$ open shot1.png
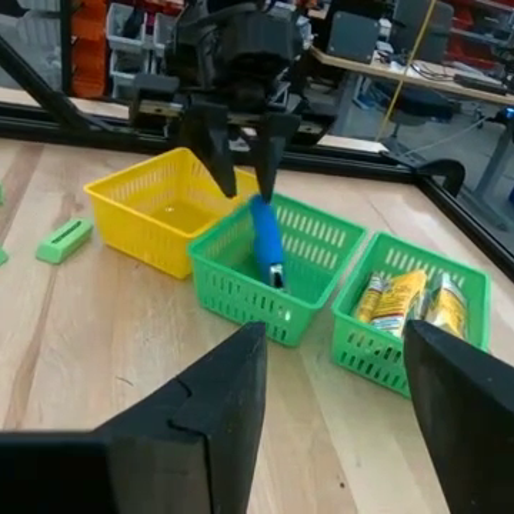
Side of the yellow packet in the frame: right.
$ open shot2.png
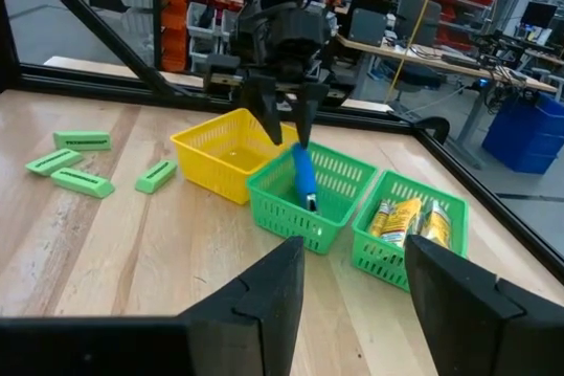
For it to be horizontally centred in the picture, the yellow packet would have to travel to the left.
